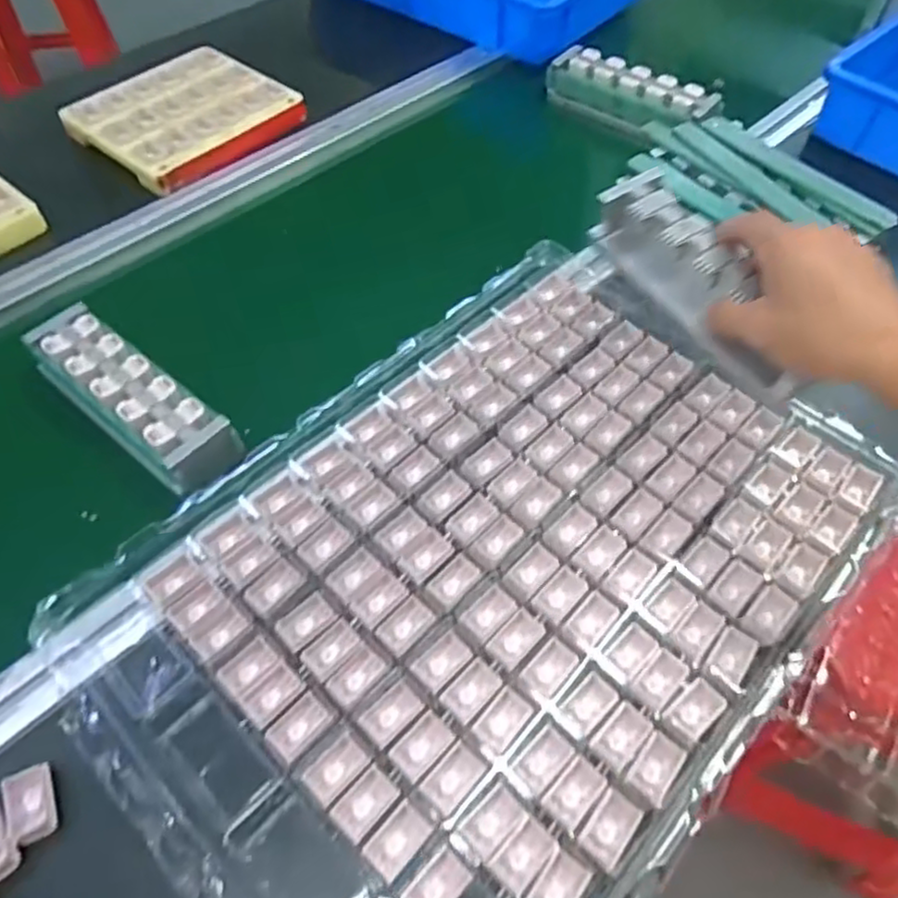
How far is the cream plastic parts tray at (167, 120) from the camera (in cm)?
73.8
